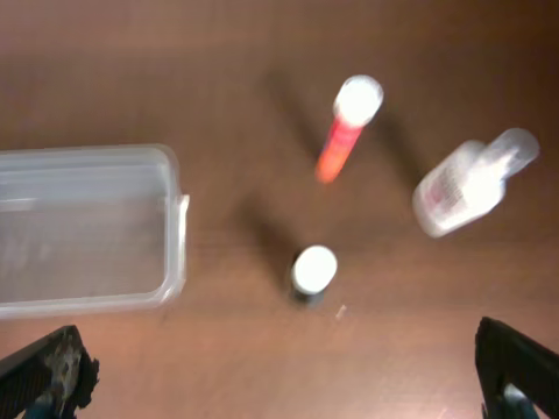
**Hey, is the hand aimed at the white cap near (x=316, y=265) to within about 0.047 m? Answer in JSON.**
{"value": false}

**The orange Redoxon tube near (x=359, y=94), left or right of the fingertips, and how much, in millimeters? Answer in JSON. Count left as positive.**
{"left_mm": -77}

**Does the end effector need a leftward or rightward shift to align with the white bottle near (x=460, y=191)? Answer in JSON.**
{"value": "right"}

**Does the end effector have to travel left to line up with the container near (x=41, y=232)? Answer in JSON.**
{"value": true}

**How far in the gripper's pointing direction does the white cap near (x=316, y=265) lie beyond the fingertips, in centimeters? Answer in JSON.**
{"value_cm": 18.1}

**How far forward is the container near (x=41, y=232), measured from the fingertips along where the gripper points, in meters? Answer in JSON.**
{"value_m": 0.285}

